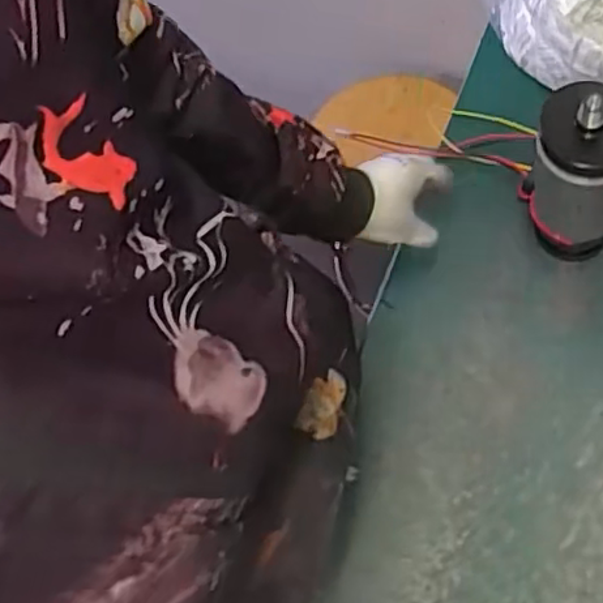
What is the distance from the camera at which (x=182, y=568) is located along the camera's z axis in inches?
13.47

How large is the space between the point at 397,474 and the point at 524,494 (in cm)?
11.3

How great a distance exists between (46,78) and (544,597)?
577 mm

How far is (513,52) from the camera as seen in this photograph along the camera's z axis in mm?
759

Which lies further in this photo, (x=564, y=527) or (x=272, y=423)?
(x=564, y=527)

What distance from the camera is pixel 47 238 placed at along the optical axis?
0.254 m

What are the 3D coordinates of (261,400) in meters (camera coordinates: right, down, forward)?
(-0.014, 0.040, 0.359)

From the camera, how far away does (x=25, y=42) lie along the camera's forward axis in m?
0.232

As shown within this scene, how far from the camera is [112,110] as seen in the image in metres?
0.276

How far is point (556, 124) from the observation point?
54.4 cm

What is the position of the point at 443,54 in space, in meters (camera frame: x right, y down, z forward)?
(0.207, -0.365, 1.030)

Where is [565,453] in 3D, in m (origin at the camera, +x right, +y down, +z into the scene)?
(0.238, 0.133, 0.666)

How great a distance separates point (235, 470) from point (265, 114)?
0.288 metres

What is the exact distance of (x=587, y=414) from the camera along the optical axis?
66.7cm

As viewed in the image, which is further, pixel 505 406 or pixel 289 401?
pixel 505 406

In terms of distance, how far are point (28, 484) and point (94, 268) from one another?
0.226 ft

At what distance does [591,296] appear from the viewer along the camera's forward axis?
690mm

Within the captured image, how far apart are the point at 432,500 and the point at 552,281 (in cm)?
22.6

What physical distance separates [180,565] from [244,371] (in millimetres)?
77

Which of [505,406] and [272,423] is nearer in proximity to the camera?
[272,423]

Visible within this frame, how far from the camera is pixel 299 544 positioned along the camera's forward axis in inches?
19.72
